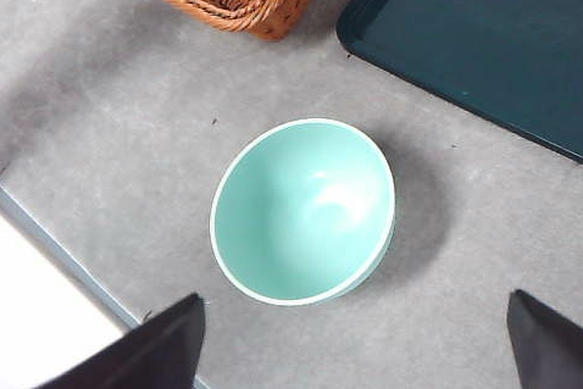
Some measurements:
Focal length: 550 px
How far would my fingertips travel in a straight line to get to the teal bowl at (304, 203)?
approx 26.9 cm

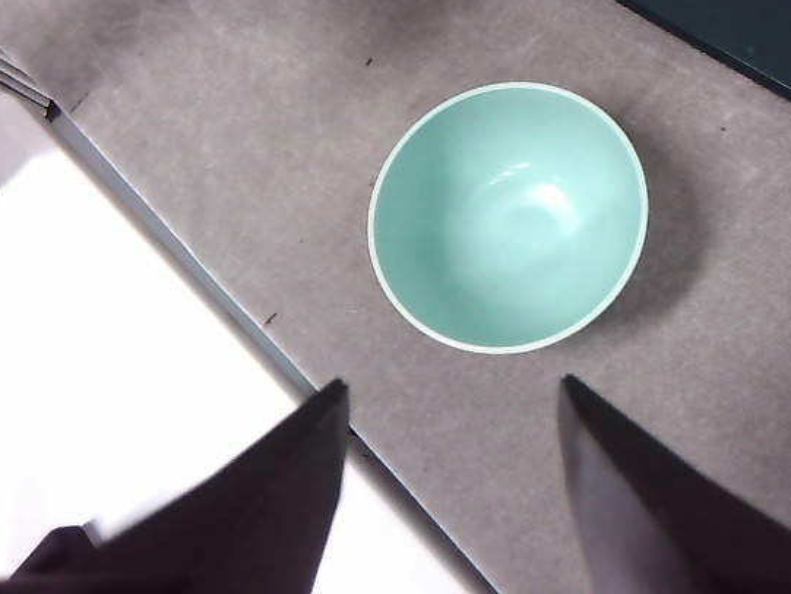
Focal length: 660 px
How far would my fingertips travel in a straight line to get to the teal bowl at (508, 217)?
approx 21.4 cm

